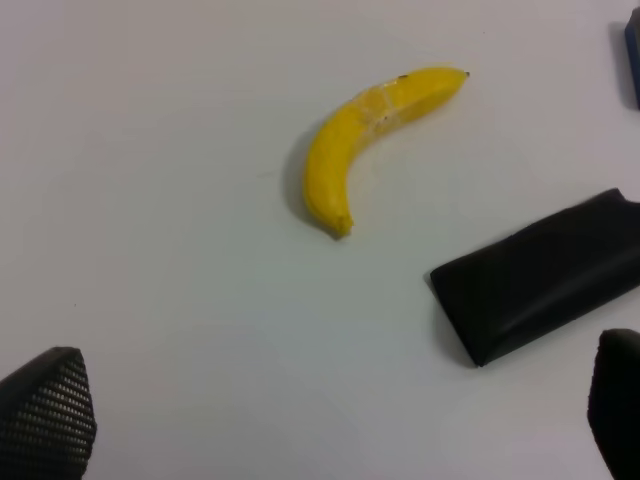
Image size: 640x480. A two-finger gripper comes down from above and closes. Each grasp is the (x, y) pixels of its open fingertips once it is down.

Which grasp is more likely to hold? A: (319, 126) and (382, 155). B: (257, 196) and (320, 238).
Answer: A

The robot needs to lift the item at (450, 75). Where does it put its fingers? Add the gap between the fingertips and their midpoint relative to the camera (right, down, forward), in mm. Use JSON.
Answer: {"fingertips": [[314, 113], [407, 153]], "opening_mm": 80, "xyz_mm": [28, -83, 466]}

